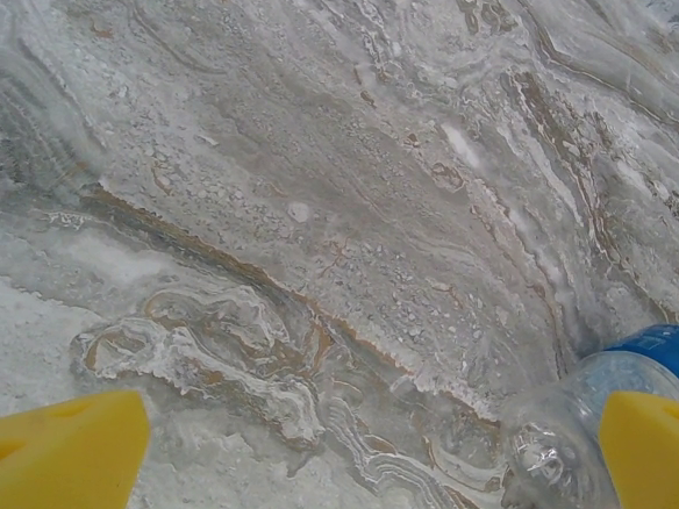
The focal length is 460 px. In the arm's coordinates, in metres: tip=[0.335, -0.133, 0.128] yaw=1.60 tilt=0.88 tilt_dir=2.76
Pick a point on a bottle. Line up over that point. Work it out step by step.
Bottle: pixel (677, 361)
Going straight down, the gripper lands at: (255, 411)
Error right in the picture ≈ 0.188 m
Error up in the picture ≈ 0.023 m
Picture right, in the arm's axes = (cos(yaw), sin(yaw)) = (cos(1.60), sin(1.60)) = (-0.029, 1.000)
Picture up, in the arm's axes = (-sin(yaw), cos(yaw)) = (-1.000, -0.029)
Move = error right · picture right + error up · picture up = 0.188 · (-0.029, 1.000) + 0.023 · (-1.000, -0.029) = (-0.028, 0.187) m
Goal = tip + move = (0.335, -0.133) + (-0.028, 0.187) = (0.307, 0.054) m
Length of the move = √((-0.028)² + 0.187²) = 0.189 m
Lined up before the move (within 0.02 m)? 0.189 ≥ 0.02, so no
